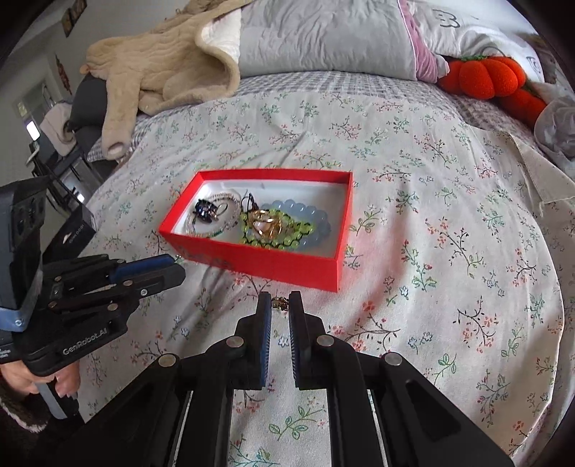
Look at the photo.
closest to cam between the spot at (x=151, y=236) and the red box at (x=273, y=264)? the red box at (x=273, y=264)
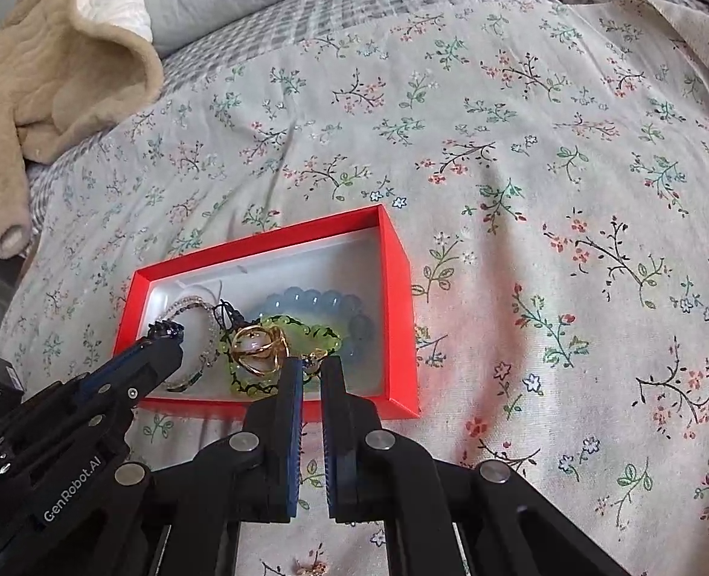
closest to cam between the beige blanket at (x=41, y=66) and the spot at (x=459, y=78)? the spot at (x=459, y=78)
